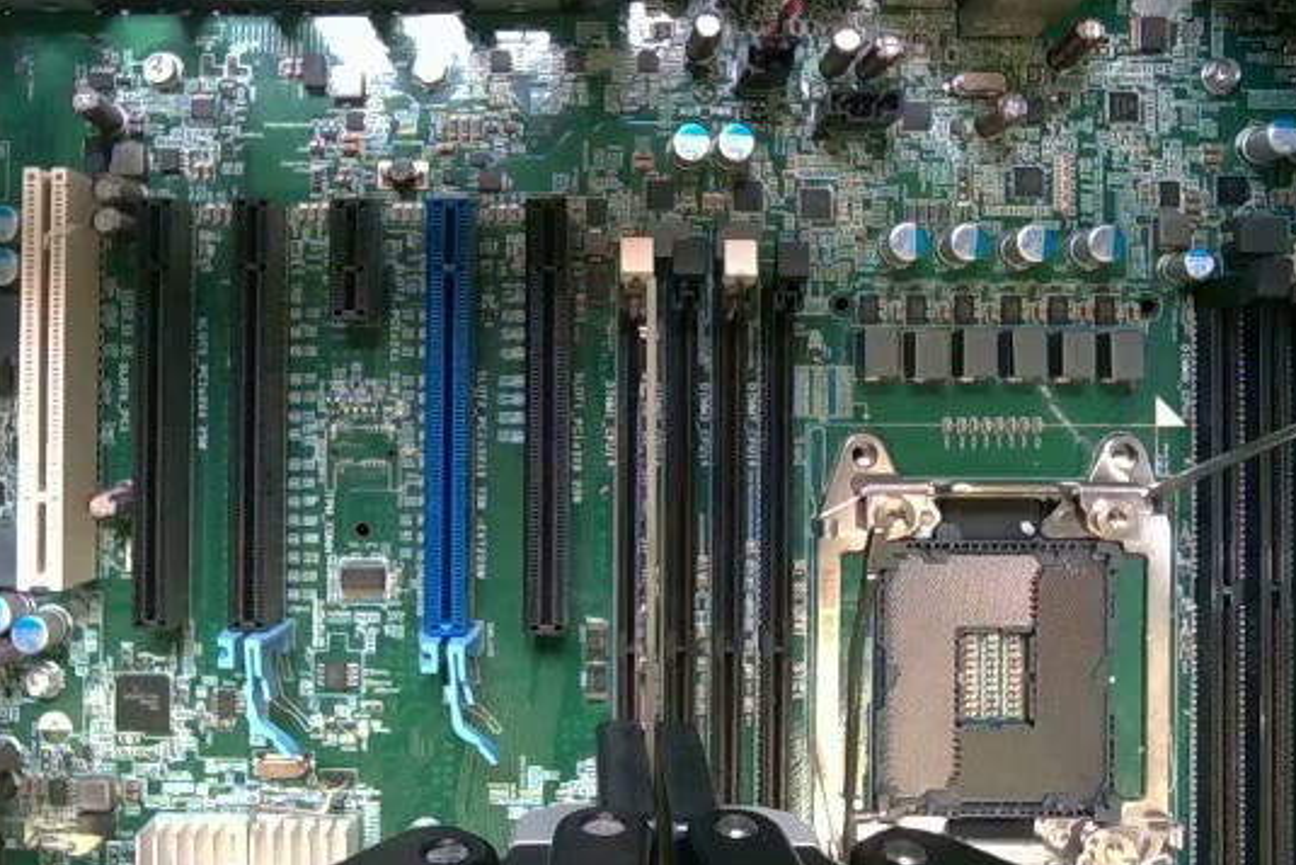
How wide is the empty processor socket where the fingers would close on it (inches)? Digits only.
1.9
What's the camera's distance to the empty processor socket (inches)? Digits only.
8.0
